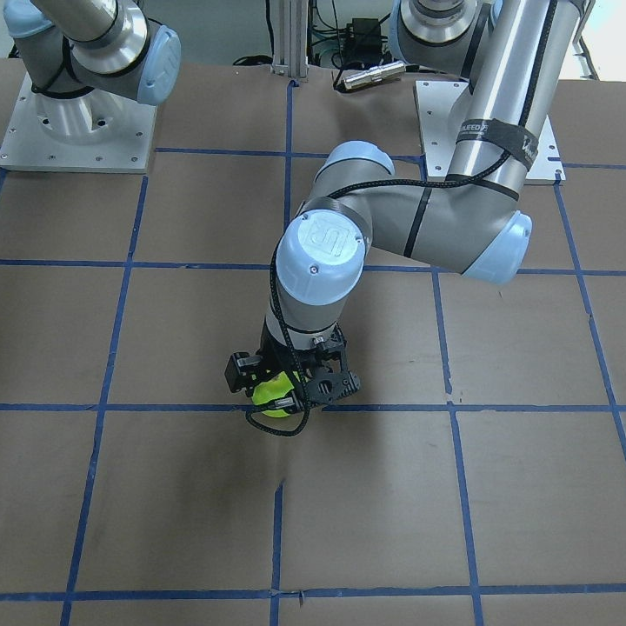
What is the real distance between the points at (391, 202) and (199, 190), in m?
0.542
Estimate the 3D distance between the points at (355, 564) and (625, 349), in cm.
52.1
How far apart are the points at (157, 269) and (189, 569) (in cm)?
45.2
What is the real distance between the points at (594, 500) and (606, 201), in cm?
54.1
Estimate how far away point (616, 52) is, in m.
2.358
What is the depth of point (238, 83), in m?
1.171
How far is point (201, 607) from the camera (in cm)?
72.1
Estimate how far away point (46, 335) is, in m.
0.895
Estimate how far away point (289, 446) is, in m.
0.825
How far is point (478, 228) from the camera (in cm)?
57.8
